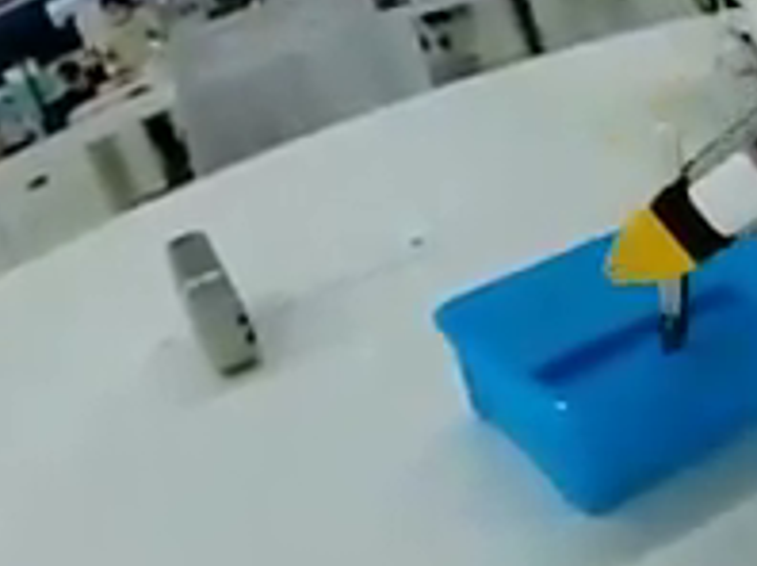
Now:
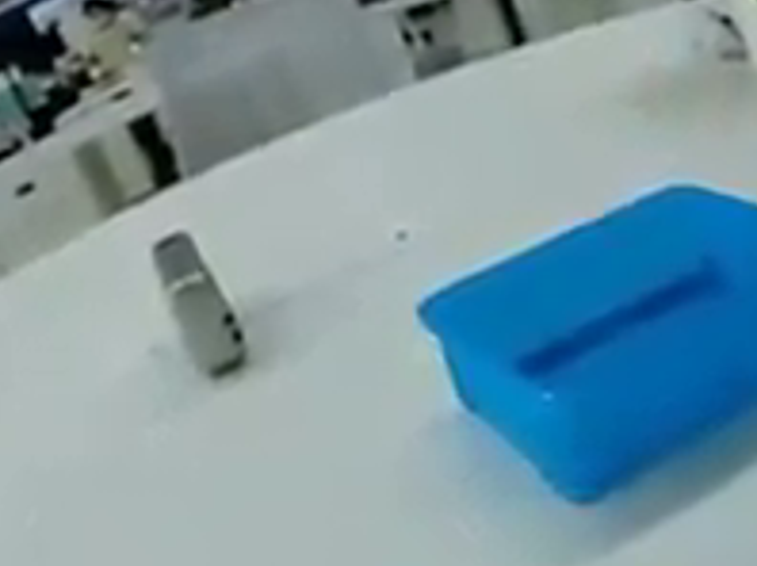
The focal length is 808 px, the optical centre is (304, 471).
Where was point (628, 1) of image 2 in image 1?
[648, 14]
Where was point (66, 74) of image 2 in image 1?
[82, 69]
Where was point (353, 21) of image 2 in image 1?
[371, 24]
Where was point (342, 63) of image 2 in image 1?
[358, 66]
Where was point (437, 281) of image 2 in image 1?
[453, 288]
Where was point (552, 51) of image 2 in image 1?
[565, 63]
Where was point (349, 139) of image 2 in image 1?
[366, 143]
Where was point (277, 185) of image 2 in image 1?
[292, 187]
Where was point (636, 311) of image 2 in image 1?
[650, 325]
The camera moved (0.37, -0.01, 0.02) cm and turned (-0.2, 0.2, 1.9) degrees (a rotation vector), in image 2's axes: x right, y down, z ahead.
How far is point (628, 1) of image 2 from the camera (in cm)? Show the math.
Match in image 1: (648, 14)
Lens distortion: too large to triangulate
Estimated depth ≈ 261.6 cm
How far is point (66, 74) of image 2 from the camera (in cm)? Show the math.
Match in image 1: (82, 69)
Lens distortion: too large to triangulate
Estimated depth ≈ 472.2 cm
